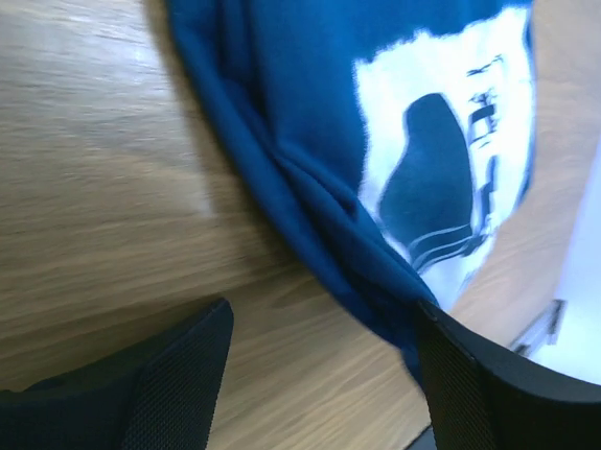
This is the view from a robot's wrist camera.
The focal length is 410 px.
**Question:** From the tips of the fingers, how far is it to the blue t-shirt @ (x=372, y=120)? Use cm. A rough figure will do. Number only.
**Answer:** 7

